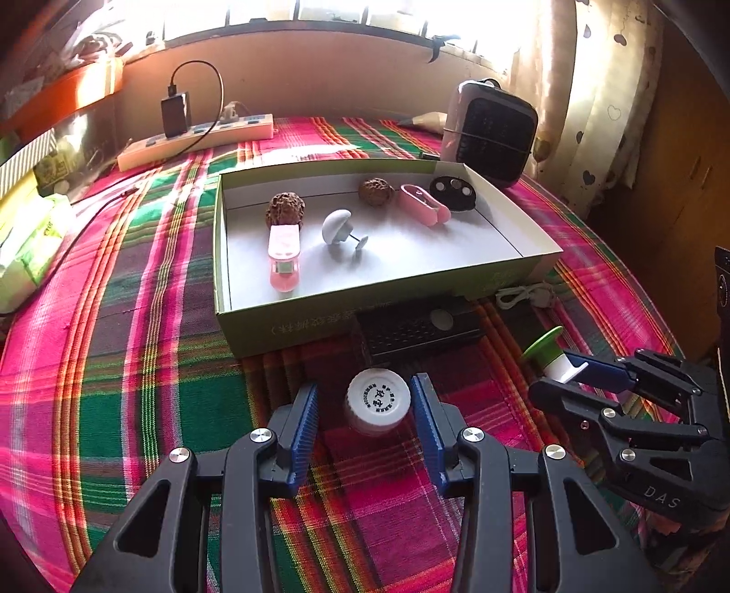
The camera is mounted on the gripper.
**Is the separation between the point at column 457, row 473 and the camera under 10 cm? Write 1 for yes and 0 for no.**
1

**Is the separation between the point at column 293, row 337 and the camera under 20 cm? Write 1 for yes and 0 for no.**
1

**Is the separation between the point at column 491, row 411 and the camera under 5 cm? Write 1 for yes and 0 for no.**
0

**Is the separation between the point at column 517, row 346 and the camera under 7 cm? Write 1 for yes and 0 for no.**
0

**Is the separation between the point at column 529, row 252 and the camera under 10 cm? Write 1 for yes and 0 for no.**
0

